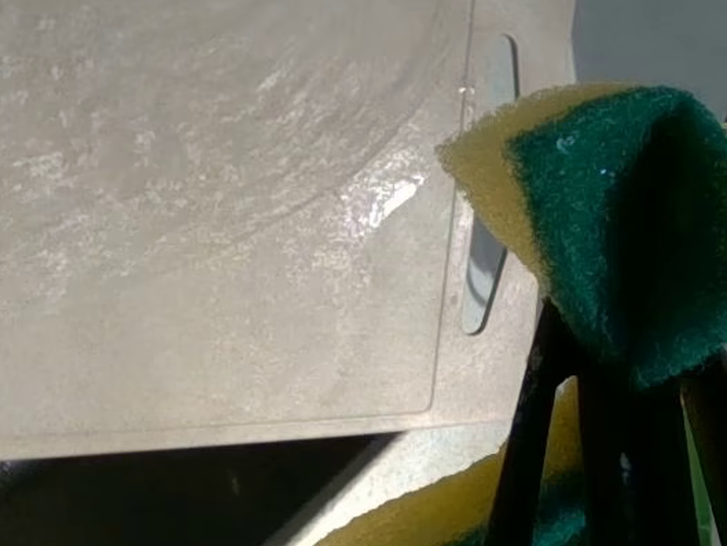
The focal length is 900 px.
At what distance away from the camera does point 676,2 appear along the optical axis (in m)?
0.647

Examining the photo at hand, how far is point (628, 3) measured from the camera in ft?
2.178

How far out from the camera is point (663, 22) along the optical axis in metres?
0.655

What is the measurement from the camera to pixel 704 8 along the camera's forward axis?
0.638 meters
